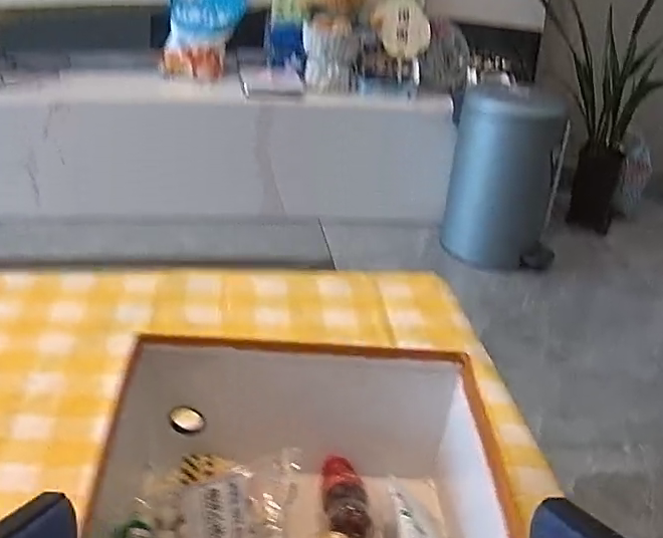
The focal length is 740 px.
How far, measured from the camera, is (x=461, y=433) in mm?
471

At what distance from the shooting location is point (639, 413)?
1315 millimetres

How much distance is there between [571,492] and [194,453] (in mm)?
805

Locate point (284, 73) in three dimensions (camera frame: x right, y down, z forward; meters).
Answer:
(-0.116, -0.498, 1.878)

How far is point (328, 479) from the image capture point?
0.467 m

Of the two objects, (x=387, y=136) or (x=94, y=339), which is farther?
(x=387, y=136)

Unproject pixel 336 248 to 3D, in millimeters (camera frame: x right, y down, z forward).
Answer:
(11, -49, 1781)

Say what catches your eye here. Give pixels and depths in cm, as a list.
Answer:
- tall spiky potted plant [602,98]: 200.8 cm
- round blue-grey metal bin [498,178]: 166.9 cm
- long pale grey low cabinet [76,153]: 170.7 cm

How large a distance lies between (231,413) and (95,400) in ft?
0.484

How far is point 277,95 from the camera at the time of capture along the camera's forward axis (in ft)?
5.796

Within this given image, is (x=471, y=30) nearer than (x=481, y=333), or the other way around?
(x=481, y=333)

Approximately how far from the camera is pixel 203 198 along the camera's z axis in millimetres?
1812

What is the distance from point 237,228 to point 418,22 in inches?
27.64

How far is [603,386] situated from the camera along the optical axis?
1.379m

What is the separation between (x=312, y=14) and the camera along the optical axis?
182.8 cm

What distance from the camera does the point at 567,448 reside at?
3.983 feet

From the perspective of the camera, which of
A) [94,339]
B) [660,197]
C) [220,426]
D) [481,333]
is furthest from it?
[660,197]

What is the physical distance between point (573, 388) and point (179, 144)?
3.396 feet
